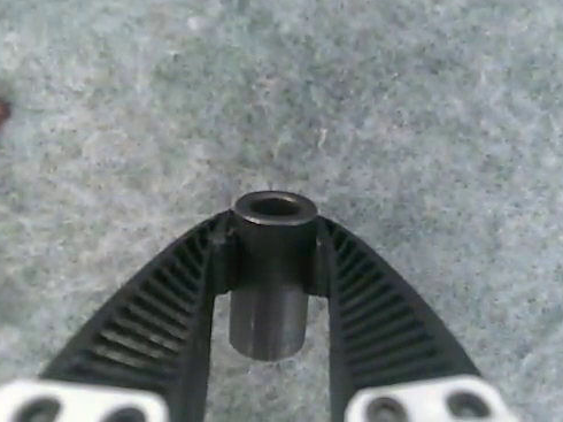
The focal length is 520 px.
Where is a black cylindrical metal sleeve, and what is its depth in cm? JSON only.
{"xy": [276, 223], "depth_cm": 11.2}
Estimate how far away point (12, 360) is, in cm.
13.7
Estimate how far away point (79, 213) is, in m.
0.137
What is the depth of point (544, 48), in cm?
14.1
